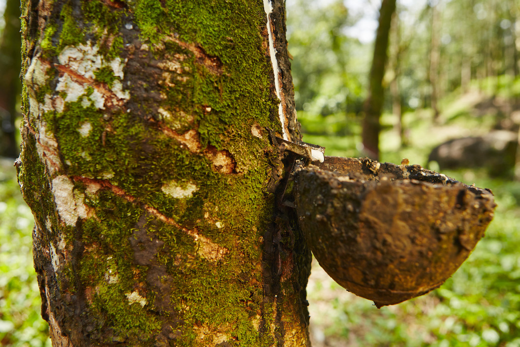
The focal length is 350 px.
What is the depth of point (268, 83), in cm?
28.9
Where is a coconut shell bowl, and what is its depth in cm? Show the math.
Pixel: (388, 225)
Opposite edges: (297, 211), (480, 237)
Apparent size = sqrt((480 - 297)^2 + (237 - 211)^2) = 185 px
Physical size: about 12.0 cm
Distance from the camera = focal length * physical size / apparent size = 350 * 12.0 / 185 = 22.7 cm
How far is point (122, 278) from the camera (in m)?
0.253
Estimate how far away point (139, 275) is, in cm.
25.4
